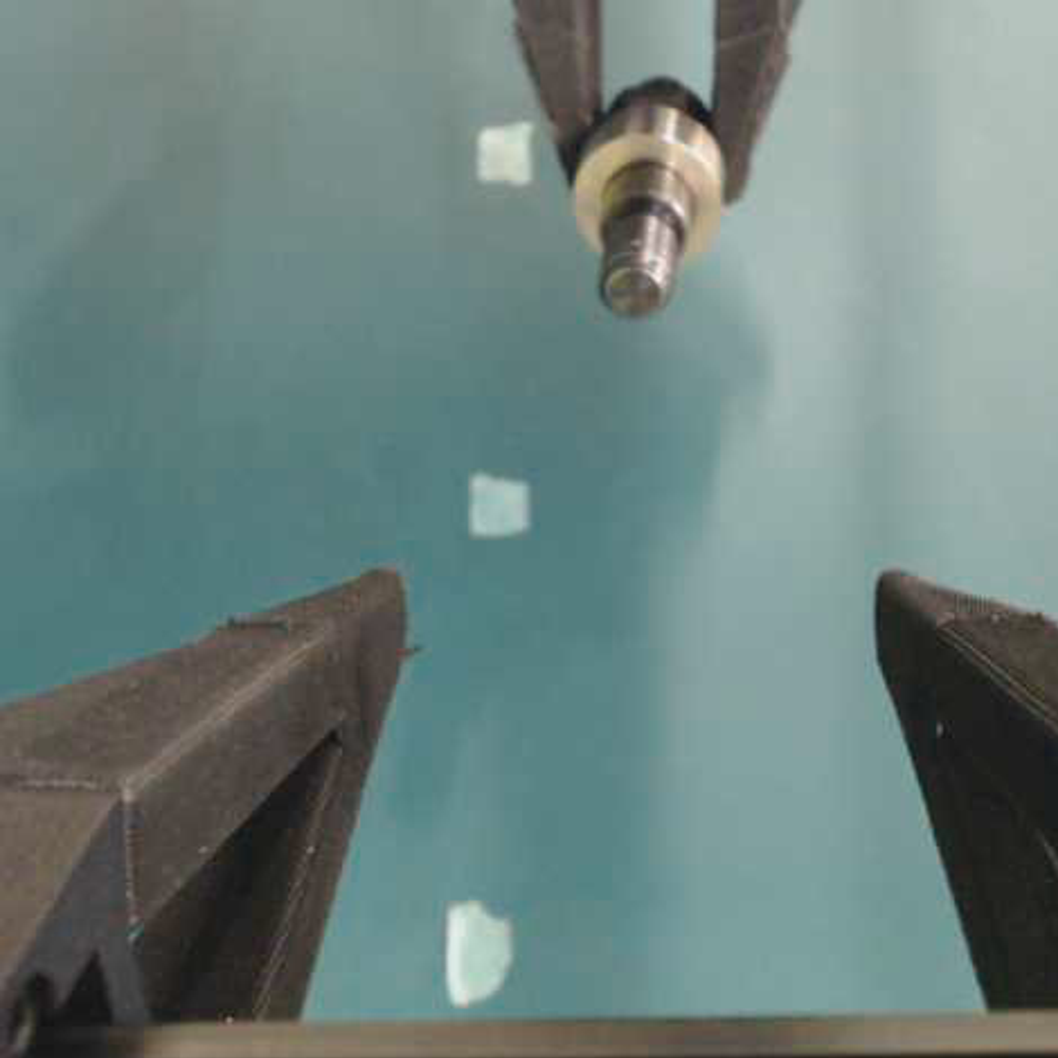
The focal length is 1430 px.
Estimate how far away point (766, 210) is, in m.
0.308
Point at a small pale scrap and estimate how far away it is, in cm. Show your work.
Location: (478, 939)
Edge pixels: (479, 901), (479, 1002)
Apparent size = 1002 − 901 = 101 px
Physical size ≈ 1.7 cm
Depth = focal length × physical size ÷ apparent size = 1430 × 1.7 ÷ 101 = 24.1 cm
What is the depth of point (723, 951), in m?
0.247
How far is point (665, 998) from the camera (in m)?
0.242
